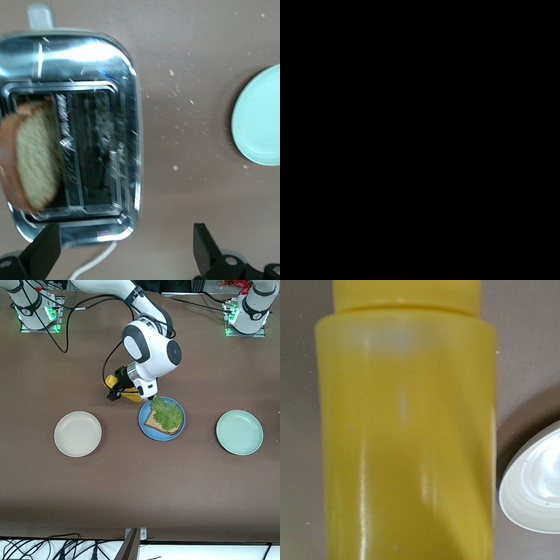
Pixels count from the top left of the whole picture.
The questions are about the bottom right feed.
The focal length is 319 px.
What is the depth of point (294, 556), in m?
0.45
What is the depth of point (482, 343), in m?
0.07
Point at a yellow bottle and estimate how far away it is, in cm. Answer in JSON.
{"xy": [405, 457], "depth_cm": 6.9}
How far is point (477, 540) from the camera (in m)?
0.08
